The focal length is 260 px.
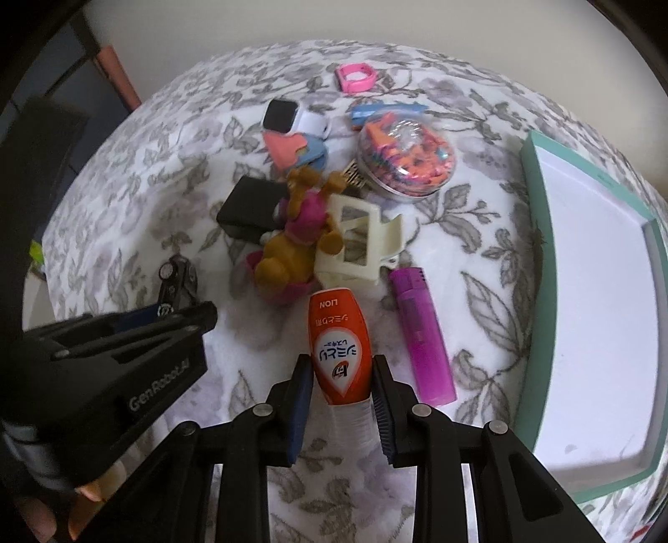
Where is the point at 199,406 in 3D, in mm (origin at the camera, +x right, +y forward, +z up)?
(-91, 140, -74)

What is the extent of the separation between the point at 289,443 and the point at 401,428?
0.03 meters

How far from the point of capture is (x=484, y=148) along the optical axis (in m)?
0.18

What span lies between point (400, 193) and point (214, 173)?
0.572 feet

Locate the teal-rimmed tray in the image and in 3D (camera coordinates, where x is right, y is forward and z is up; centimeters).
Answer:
[543, 259], at (13.5, 12.9, 2.3)

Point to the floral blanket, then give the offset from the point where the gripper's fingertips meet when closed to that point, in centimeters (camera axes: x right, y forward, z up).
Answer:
(138, 196), offset (-23.9, 9.1, 15.2)

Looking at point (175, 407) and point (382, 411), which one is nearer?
point (382, 411)

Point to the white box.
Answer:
(601, 293)

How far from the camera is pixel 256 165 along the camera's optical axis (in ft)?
0.67

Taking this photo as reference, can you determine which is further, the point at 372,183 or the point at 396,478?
the point at 372,183

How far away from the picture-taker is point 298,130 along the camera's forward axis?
0.18 meters

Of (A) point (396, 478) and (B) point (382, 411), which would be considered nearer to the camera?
(B) point (382, 411)

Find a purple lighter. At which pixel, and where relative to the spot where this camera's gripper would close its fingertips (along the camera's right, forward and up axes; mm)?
(420, 334), offset (43, 4, 14)

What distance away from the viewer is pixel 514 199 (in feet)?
0.54

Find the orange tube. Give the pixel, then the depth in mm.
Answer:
[340,351], 107 mm

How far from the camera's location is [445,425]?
0.07m

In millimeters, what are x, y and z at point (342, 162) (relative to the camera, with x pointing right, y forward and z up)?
(3, 191, 107)

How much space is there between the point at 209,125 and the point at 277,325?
0.27 metres

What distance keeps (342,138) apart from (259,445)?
23.1cm

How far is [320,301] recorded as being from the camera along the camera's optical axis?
0.376 feet

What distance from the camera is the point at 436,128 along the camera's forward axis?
152 mm

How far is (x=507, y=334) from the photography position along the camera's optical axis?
135 millimetres
